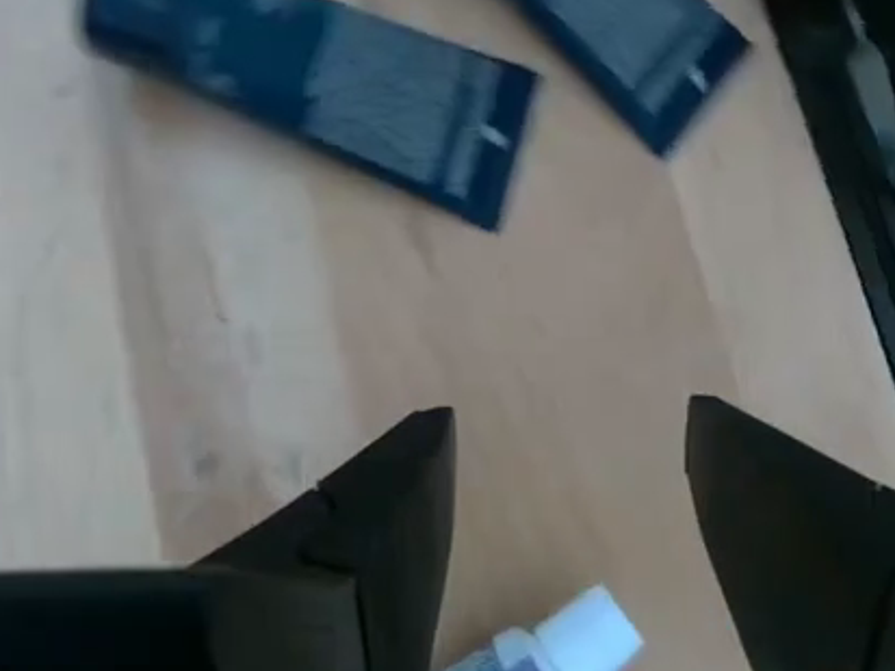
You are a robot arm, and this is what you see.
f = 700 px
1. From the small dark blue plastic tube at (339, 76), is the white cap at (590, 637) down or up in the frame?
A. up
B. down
B.
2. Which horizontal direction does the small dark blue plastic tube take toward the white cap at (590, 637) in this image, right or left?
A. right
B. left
A.
